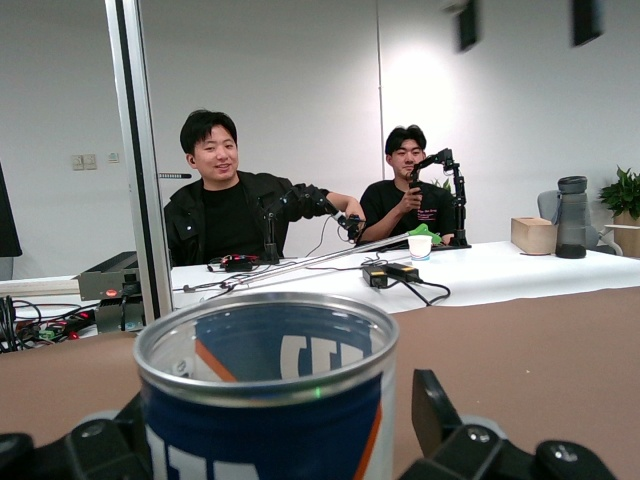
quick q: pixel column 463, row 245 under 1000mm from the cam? no
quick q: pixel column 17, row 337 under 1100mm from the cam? yes
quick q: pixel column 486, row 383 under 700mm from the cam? yes
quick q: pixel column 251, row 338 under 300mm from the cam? yes
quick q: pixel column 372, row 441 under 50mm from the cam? no
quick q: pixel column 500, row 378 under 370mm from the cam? no
